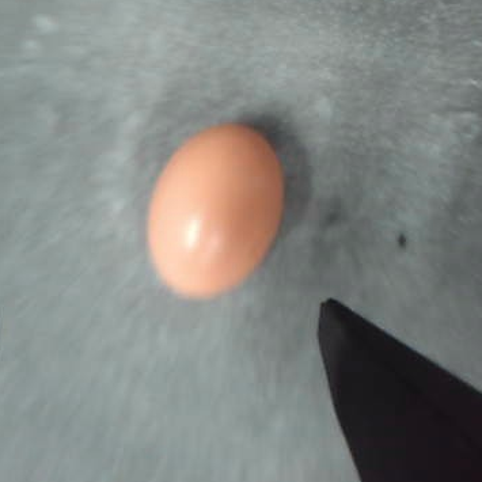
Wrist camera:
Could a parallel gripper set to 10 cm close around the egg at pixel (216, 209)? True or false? True
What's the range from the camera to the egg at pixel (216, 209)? 19.2 cm.
